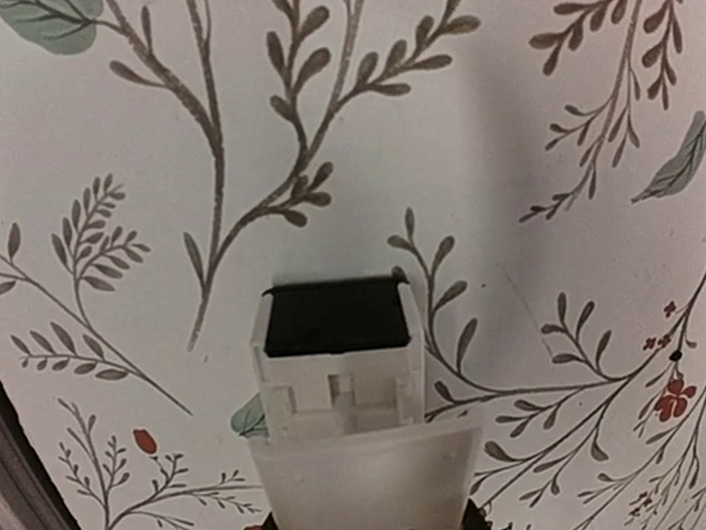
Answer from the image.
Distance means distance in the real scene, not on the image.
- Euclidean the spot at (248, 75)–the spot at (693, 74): 3.7 in
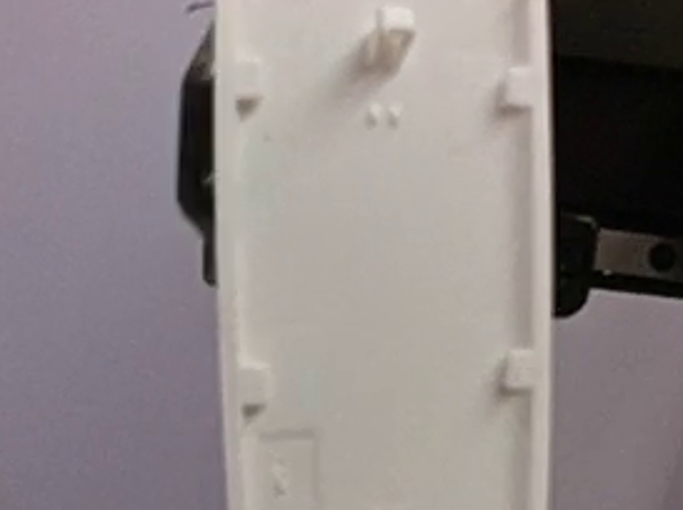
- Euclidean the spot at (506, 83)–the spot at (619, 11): 3.1 in
